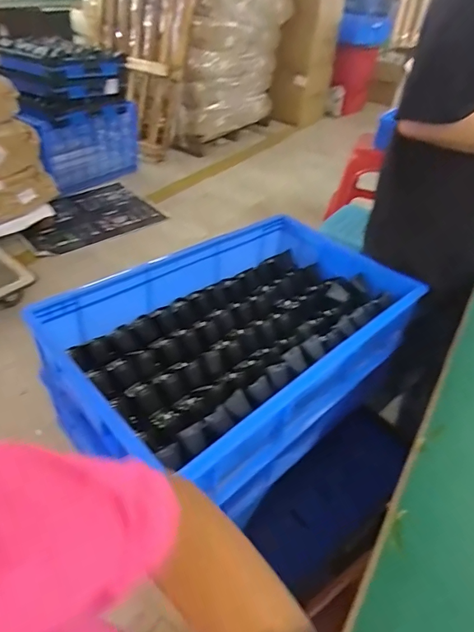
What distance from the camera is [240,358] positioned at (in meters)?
0.760

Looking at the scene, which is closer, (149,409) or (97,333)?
(149,409)

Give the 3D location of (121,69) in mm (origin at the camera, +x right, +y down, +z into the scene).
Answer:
(-617, -1317, 2236)

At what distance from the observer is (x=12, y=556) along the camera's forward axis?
0.193 metres

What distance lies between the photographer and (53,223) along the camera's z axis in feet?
6.902

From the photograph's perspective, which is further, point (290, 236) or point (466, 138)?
point (290, 236)

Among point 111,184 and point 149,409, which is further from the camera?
point 111,184

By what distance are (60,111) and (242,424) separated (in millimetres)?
2151

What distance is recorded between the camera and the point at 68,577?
216 millimetres

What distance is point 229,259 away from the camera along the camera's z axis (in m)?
0.936

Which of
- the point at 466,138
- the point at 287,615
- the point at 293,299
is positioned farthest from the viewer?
the point at 293,299

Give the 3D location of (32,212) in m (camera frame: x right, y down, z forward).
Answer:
(-0.986, -0.502, 2.022)

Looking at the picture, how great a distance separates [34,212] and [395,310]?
73.30 inches

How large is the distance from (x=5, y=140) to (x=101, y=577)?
2.103 meters

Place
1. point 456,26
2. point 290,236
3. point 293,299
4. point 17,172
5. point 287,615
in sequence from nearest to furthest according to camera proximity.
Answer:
point 287,615 < point 456,26 < point 293,299 < point 290,236 < point 17,172

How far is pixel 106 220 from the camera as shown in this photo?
221.4 cm

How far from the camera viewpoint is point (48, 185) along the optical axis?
2.058 m

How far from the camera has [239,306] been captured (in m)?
0.856

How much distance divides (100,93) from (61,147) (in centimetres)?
36.6

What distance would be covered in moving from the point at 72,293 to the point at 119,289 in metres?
0.087

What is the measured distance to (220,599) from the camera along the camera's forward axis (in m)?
0.236

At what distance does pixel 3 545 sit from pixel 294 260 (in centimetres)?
91.8

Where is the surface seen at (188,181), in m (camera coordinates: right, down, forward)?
(-0.326, -0.903, 2.820)
